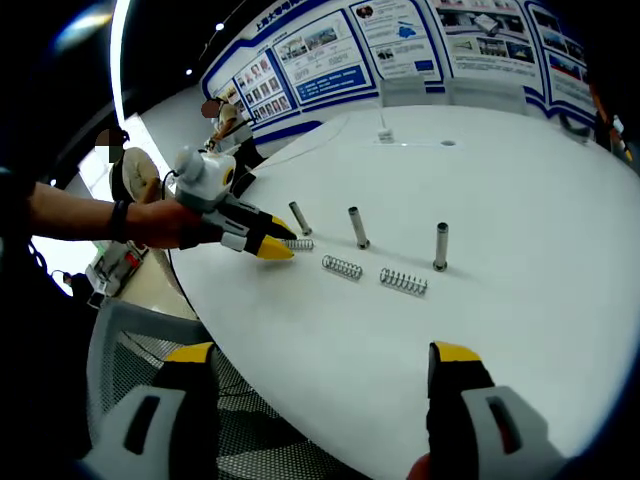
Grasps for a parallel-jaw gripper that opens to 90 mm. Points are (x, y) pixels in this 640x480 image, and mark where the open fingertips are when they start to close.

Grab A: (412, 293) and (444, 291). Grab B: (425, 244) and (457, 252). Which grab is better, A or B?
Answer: B

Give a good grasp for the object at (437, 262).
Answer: [[427, 248], [454, 248]]

